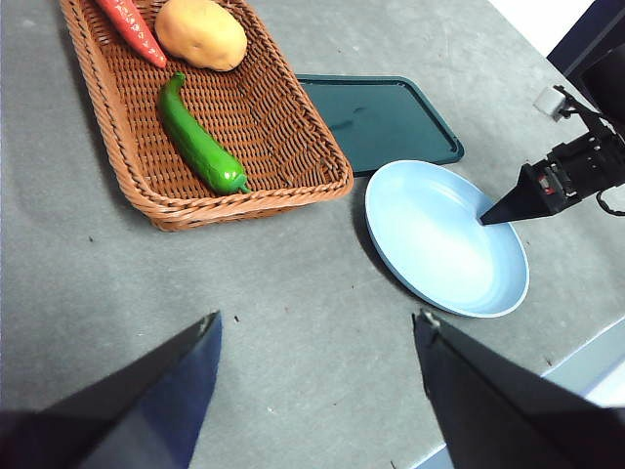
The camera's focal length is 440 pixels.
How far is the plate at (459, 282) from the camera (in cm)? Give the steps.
True size ≈ 19.7 cm
Edge pixels: (383, 167), (506, 314)
Apparent size = √((506 − 383)² + (314 − 167)²) = 192 px
Distance from the camera = focal length × true size ÷ apparent size = 440 × 19.7 ÷ 192 = 45.1 cm
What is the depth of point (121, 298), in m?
0.32
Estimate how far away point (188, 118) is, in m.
0.39
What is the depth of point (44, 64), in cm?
41.4
